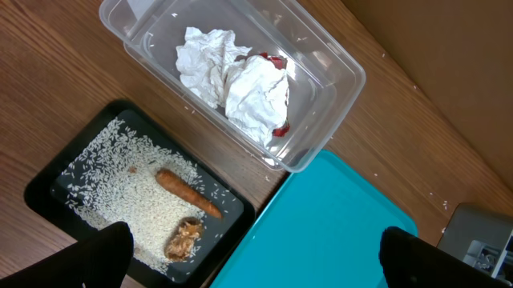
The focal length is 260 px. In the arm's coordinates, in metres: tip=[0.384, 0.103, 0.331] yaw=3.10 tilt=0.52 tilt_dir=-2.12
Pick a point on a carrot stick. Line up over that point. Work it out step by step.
Carrot stick: at (170, 181)
Spot straight below the gripper: (199, 164)
Error right in the image: about -0.044 m
Error up in the image: about -0.023 m
Image right, in the arm's axes = (cos(yaw), sin(yaw)) = (cos(3.10), sin(3.10)) = (-0.999, 0.042)
Image up, in the arm's axes = (-sin(yaw), cos(yaw)) = (-0.042, -0.999)
Move = error right * image right + error up * image up = -0.044 * (-0.999, 0.042) + (-0.023) * (-0.042, -0.999) = (0.045, 0.021) m
Goal = tip + move = (0.384, 0.103) + (0.045, 0.021) = (0.429, 0.124) m
Length of the move = sqrt(0.045^2 + 0.021^2) = 0.050 m
Lined up to begin with (within 0.02 m)? 0.050 >= 0.02, so no
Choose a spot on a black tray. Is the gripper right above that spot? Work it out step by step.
Black tray: at (45, 191)
Spot straight below the gripper: (199, 164)
Error right in the image: about -0.213 m
Error up in the image: about -0.037 m
Image right, in the arm's axes = (cos(yaw), sin(yaw)) = (cos(3.10), sin(3.10)) = (-0.999, 0.042)
Image up, in the arm's axes = (-sin(yaw), cos(yaw)) = (-0.042, -0.999)
Move = error right * image right + error up * image up = -0.213 * (-0.999, 0.042) + (-0.037) * (-0.042, -0.999) = (0.214, 0.028) m
Goal = tip + move = (0.384, 0.103) + (0.214, 0.028) = (0.598, 0.131) m
Length of the move = sqrt(0.214^2 + 0.028^2) = 0.216 m
Lined up (within 0.02 m)? 0.216 >= 0.02, so no
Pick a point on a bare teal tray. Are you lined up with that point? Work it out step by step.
Bare teal tray: at (309, 247)
Spot straight below the gripper: (199, 164)
Error right in the image: about 0.193 m
Error up in the image: about -0.152 m
Image right, in the arm's axes = (cos(yaw), sin(yaw)) = (cos(3.10), sin(3.10)) = (-0.999, 0.042)
Image up, in the arm's axes = (-sin(yaw), cos(yaw)) = (-0.042, -0.999)
Move = error right * image right + error up * image up = 0.193 * (-0.999, 0.042) + (-0.152) * (-0.042, -0.999) = (-0.186, 0.160) m
Goal = tip + move = (0.384, 0.103) + (-0.186, 0.160) = (0.198, 0.263) m
Length of the move = sqrt((-0.186)^2 + 0.160^2) = 0.245 m
Lined up (within 0.02 m)? 0.245 >= 0.02, so no
